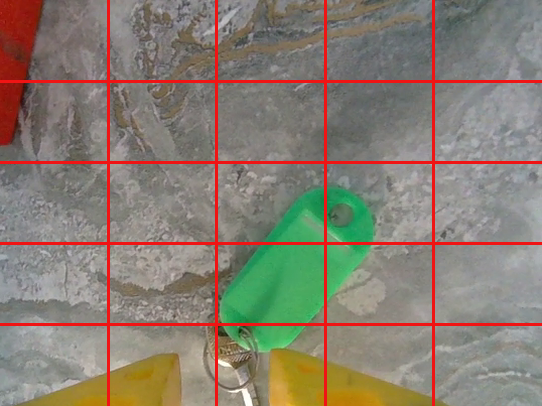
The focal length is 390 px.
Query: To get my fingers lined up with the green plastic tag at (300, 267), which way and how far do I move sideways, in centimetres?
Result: 1.9 cm to the right
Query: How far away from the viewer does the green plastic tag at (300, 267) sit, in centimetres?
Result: 9.9 cm
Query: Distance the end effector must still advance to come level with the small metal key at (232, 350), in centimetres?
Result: 1.4 cm
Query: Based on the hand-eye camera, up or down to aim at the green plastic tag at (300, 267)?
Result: Up
